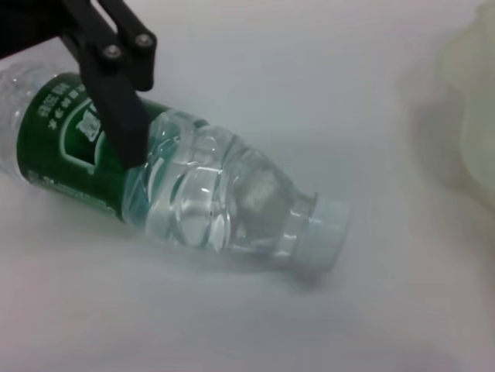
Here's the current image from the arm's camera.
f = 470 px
To pass between the white cap at (319, 247) and the bottle at (206, 191) without going around either, which side of the bottle at (206, 191) should the fingers skim past, left or right? Answer in JSON.
=> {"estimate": "right"}
If a sheet slid horizontally across the camera's lens and covered the bottle at (206, 191) before the white cap at (319, 247), which side did it come in from, right or left? Answer in JSON.
=> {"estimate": "left"}
